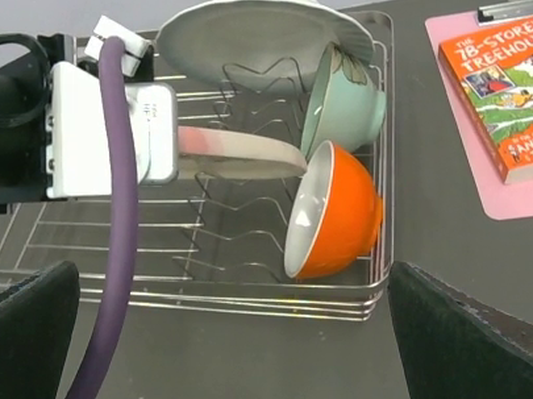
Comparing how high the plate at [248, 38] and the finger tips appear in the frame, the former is higher.
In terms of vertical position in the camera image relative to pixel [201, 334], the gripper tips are further up.
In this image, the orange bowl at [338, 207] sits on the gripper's right.
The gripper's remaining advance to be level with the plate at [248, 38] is 0.34 meters.
